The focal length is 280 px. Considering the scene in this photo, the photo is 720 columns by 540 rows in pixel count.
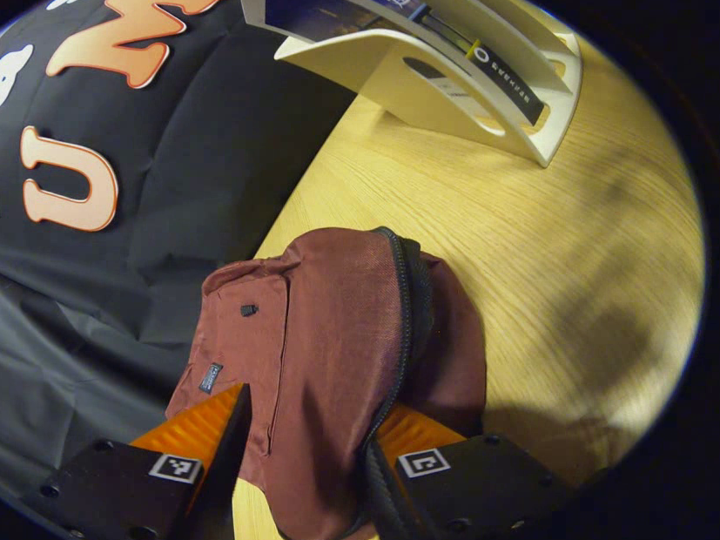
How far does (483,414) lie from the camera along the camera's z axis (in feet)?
0.433

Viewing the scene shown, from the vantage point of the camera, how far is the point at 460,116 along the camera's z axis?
0.571 ft

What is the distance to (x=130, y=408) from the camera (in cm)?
45.3

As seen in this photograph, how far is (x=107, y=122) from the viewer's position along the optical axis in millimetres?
306

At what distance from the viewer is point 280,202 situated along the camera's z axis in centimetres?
63.3

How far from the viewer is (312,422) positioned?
5.26 inches

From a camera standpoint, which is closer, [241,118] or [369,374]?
[369,374]

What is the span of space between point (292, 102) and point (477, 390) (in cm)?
60.6

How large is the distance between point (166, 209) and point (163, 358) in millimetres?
474

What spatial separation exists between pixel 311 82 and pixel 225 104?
18.6 centimetres

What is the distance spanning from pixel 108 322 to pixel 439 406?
86.9 cm

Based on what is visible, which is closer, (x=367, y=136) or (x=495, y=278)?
(x=495, y=278)

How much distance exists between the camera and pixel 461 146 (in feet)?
0.754

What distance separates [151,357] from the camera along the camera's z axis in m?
0.581

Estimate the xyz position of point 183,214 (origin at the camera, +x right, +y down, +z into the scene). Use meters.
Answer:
(-0.400, -0.151, 0.536)

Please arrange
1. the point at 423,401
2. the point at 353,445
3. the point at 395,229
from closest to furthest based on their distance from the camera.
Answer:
1. the point at 353,445
2. the point at 423,401
3. the point at 395,229

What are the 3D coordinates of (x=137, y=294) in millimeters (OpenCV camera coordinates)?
(-645, 85, 621)

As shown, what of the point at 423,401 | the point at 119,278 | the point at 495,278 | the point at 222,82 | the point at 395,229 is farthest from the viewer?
the point at 119,278

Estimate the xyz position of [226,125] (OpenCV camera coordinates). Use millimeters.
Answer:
(-244, -334, 441)

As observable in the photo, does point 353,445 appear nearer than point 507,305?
Yes

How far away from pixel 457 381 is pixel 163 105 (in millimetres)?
634

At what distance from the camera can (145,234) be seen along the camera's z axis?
534 millimetres

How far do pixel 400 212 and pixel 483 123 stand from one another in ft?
0.441
